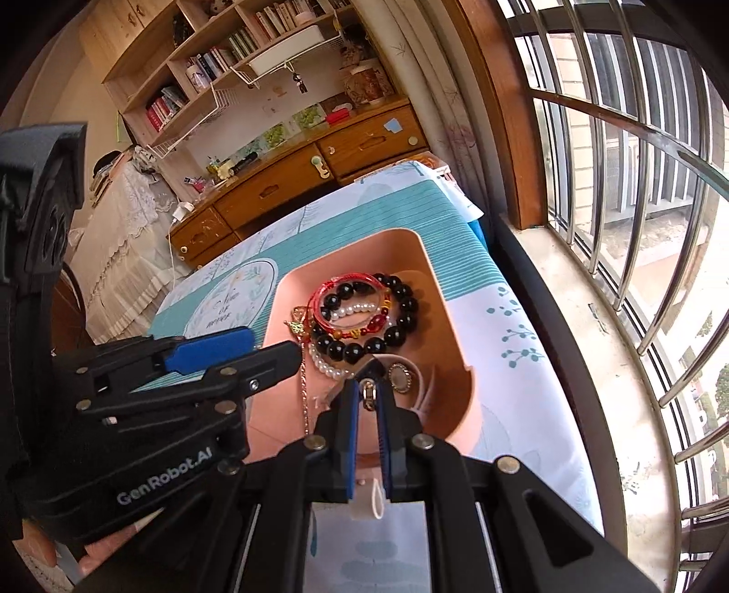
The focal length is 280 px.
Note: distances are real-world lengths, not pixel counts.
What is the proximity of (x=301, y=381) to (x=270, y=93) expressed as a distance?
1478 millimetres

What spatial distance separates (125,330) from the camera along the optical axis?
1325 mm

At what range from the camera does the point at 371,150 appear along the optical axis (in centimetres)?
81.0

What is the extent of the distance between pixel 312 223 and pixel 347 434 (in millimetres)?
388

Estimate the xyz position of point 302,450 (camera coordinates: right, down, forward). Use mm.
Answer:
(-19, 40, 74)

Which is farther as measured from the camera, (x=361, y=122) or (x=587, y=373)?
(x=361, y=122)

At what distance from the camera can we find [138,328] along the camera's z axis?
131.0 centimetres

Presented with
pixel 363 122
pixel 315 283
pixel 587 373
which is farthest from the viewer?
pixel 363 122

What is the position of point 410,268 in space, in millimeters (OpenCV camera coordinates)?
(38, -39, 233)

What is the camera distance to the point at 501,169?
64.1 cm

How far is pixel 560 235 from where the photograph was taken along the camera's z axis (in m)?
0.606

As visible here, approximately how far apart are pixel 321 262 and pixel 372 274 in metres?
0.046

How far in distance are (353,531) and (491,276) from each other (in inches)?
7.96

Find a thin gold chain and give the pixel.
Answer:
(304, 397)

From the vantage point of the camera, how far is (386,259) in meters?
0.236

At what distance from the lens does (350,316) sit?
0.779 feet

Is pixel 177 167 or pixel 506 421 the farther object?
pixel 177 167

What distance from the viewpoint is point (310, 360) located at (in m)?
0.221
